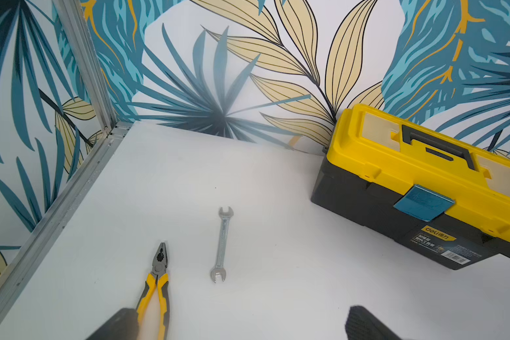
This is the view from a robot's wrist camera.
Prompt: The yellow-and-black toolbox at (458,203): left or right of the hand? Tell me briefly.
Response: Right!

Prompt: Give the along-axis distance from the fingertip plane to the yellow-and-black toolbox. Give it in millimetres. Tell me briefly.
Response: The yellow-and-black toolbox: 252 mm.

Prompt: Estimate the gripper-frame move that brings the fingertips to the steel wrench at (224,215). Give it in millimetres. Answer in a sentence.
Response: Measured from the fingertips in the tool frame, the steel wrench at (224,215) lies 33 mm to the left, 164 mm down and 327 mm forward.

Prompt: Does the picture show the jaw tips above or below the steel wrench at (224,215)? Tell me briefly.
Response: The jaw tips appear below the steel wrench at (224,215) in the picture.

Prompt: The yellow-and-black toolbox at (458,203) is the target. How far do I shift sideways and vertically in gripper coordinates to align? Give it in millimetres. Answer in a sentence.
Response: The gripper should go 360 mm to the right and 93 mm down.

